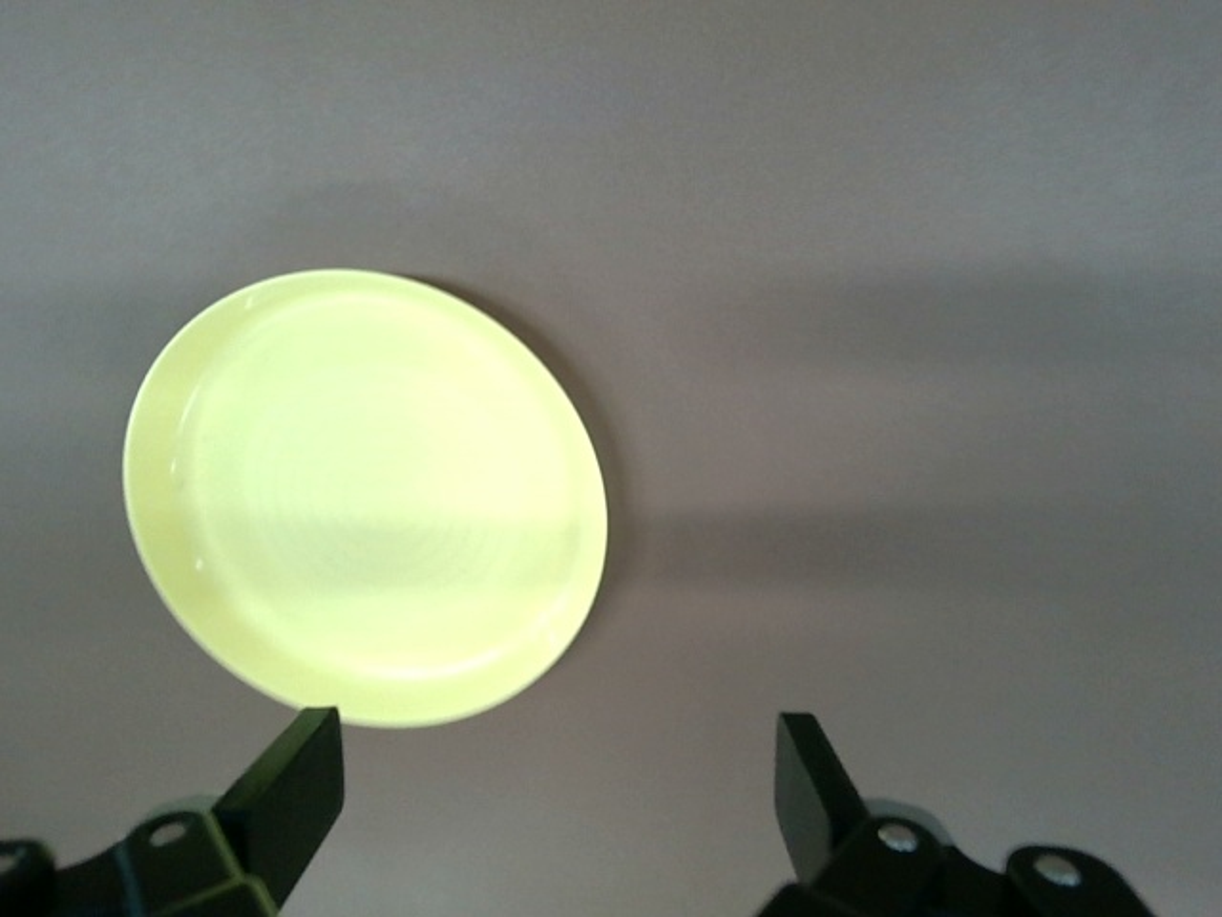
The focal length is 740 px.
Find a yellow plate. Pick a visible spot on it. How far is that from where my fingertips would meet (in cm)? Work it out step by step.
Where the fingertips would meet: at (567, 730), depth ≈ 16.4 cm
Yellow plate: at (365, 497), depth ≈ 29.3 cm
Forward = object depth − fingertip depth = 29.3 − 16.4 = 12.9 cm
Right of the fingertips ≈ -8.8 cm
Down from the fingertips ≈ -4.5 cm
Total distance = √(forward² + right² + down²) = √(12.9² + (-8.8)² + (-4.5)²) = 16.3 cm
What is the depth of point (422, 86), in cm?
25.1
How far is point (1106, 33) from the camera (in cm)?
23.5
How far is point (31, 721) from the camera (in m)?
0.343
